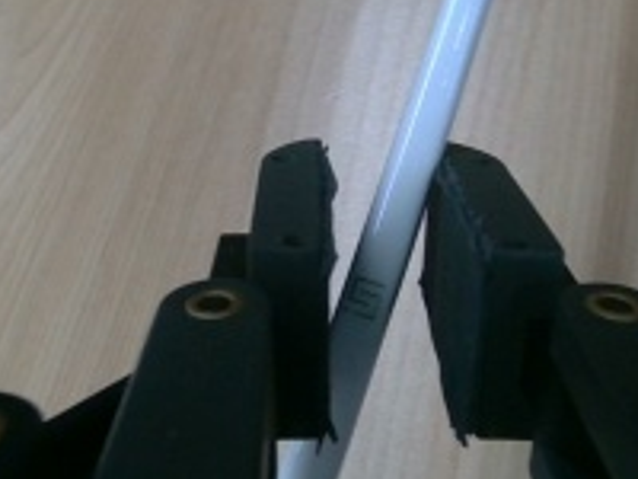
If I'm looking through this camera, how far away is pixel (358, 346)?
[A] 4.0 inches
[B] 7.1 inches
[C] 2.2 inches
[A]
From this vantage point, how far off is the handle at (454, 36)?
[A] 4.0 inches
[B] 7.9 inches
[A]
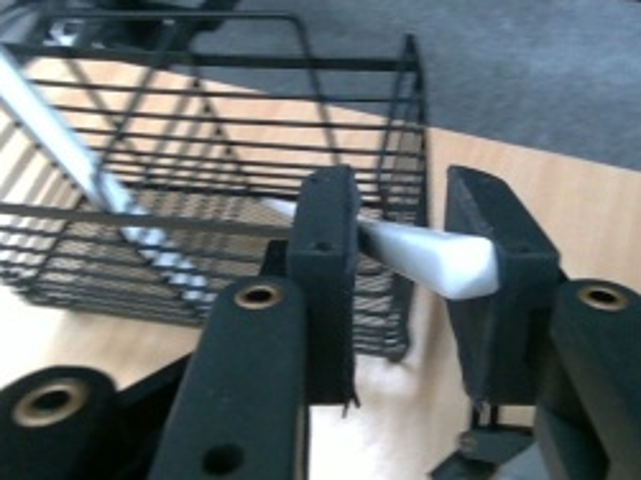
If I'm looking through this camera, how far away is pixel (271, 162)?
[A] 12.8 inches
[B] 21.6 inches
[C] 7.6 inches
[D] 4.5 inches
[A]
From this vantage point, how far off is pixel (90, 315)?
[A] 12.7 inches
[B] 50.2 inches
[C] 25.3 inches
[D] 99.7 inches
[A]
